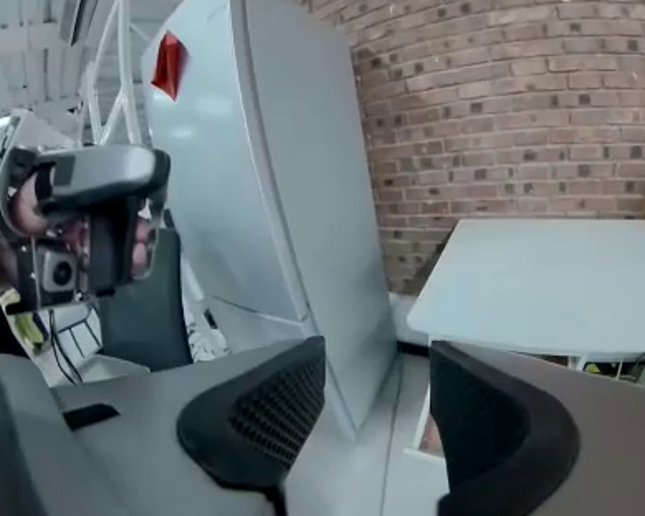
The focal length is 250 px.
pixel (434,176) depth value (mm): 813
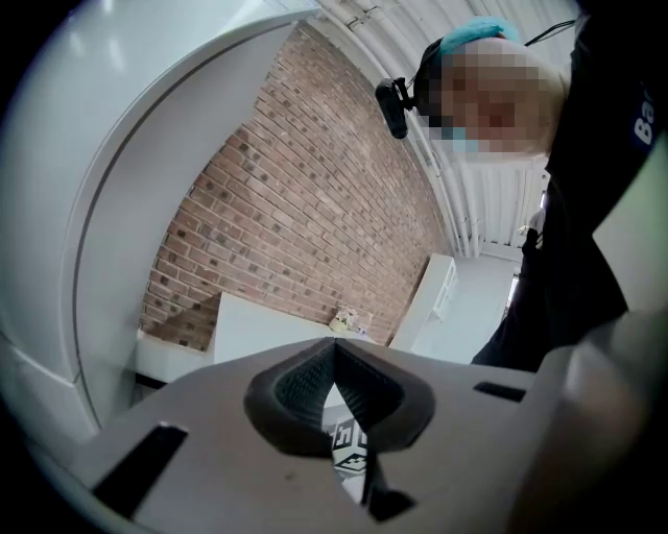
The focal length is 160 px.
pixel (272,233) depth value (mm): 743
